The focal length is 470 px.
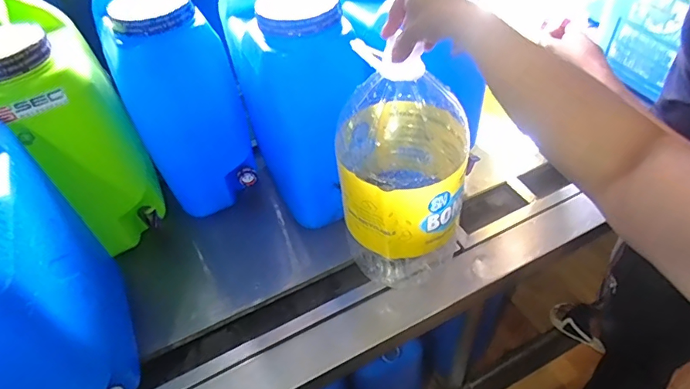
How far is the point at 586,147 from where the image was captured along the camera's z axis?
376 millimetres

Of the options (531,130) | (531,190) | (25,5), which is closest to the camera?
(531,130)

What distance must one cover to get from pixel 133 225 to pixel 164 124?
0.812 feet

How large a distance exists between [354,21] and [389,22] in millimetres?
304

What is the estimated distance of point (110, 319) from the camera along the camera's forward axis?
0.686m

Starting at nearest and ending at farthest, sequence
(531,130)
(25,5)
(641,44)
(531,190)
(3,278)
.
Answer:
1. (531,130)
2. (3,278)
3. (25,5)
4. (531,190)
5. (641,44)

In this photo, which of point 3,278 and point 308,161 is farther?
point 308,161

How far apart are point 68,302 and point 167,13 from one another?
17.26 inches

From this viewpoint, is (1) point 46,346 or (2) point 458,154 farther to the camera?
(2) point 458,154

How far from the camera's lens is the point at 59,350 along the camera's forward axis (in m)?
0.574

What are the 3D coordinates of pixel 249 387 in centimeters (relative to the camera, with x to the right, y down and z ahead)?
(-14.8, 30.3, 75.6)

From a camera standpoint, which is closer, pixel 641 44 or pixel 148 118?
pixel 148 118

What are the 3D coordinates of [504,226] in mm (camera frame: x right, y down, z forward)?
(330, 65, 946)

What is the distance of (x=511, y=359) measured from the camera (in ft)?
4.840

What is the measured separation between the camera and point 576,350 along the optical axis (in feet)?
4.678

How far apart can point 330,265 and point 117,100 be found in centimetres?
48.3

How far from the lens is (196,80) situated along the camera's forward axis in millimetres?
801

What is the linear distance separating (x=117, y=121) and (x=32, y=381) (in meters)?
0.426

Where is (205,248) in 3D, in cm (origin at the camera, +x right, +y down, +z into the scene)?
(-29.8, 11.6, 102.8)

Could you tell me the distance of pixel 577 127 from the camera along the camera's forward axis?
38.1cm

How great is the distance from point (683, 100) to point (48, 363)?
815mm

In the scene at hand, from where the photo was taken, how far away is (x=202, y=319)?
0.865 meters

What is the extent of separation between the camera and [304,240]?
0.945 metres
